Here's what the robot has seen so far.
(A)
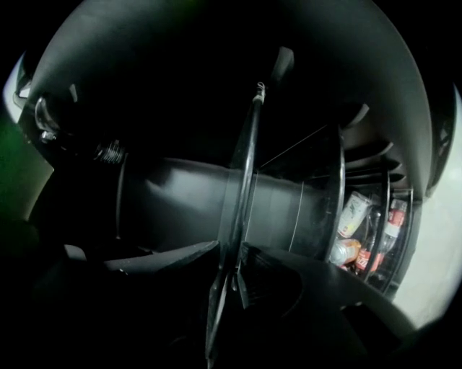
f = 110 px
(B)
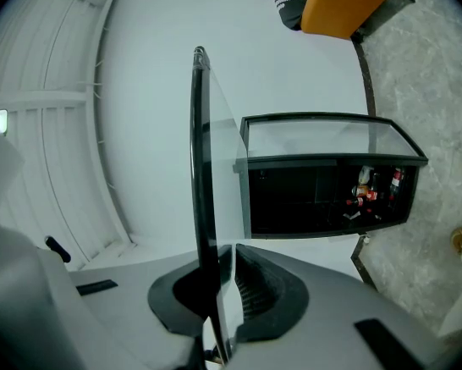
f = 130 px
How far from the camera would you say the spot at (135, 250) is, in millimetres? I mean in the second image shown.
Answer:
1354 mm.
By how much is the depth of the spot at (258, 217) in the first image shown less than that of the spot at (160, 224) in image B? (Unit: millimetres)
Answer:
1004 mm.
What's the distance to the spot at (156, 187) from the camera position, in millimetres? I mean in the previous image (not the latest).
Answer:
255 mm.
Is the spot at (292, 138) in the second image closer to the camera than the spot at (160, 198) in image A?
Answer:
No.
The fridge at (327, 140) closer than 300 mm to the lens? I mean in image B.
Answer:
No.
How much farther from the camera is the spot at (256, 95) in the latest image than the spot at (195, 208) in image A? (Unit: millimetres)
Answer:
454 mm.
